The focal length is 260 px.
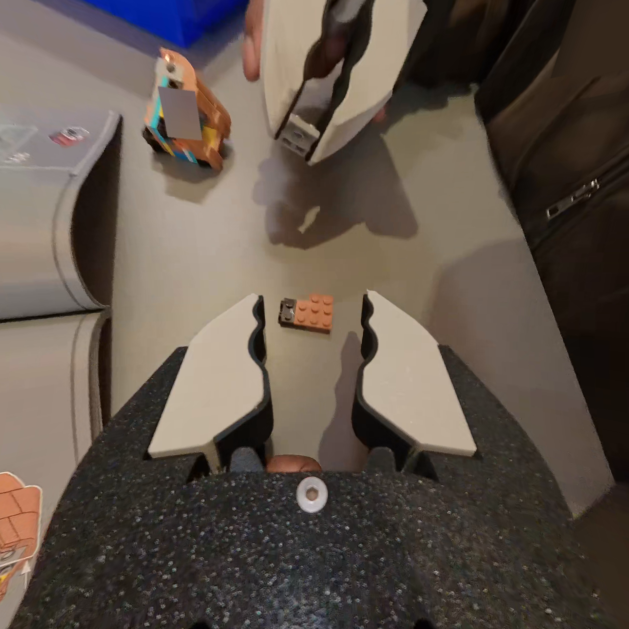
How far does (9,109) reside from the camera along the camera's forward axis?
17.6 cm

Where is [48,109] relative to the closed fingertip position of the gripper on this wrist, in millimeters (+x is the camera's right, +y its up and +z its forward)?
(-185, 133, 39)

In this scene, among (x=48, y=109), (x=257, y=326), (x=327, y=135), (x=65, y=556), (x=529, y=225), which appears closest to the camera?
(x=65, y=556)

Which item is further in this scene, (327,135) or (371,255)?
(371,255)

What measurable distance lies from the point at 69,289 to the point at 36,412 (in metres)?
0.06

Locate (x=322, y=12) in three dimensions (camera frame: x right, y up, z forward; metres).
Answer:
(0.003, 0.132, 0.116)

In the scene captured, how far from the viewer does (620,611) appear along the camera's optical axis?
0.13 meters

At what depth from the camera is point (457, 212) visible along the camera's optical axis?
0.24m

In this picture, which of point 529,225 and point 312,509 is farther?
point 529,225

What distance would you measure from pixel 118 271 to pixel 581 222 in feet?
1.07

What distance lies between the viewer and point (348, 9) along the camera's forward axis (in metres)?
0.15

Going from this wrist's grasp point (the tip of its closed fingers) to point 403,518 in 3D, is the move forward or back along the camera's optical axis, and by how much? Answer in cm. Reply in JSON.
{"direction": "back", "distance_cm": 9.8}

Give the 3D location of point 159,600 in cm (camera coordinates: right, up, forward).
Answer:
(-2.3, -4.1, 3.8)

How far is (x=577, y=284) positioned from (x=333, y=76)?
11.73 inches

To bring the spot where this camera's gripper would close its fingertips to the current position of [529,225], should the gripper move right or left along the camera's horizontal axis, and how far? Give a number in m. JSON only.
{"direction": "right", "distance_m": 0.199}

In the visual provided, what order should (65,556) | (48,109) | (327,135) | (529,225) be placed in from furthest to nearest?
(529,225) → (48,109) → (327,135) → (65,556)

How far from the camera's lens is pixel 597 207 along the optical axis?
190 millimetres

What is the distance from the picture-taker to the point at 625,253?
175 millimetres

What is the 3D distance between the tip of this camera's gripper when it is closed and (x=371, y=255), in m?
0.08

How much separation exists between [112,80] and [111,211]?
129 millimetres

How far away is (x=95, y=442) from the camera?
0.06 meters

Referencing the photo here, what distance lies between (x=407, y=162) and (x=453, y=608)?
11.41 inches

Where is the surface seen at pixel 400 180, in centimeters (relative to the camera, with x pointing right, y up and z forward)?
(7.7, 12.1, 23.9)

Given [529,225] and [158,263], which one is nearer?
[158,263]

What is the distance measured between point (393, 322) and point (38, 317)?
0.17 m

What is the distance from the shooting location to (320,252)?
0.19 metres

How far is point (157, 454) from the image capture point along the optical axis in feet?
0.20
